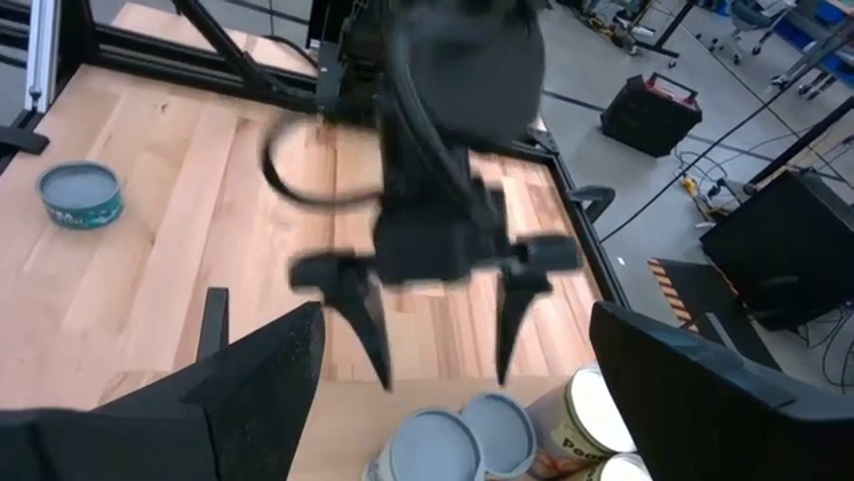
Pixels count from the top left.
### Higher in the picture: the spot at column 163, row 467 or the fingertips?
The fingertips

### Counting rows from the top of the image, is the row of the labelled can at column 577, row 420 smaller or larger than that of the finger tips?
Larger

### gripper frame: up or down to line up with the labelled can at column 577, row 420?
Down

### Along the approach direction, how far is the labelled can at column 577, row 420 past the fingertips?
Approximately 6.3 inches

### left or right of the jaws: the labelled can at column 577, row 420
Right

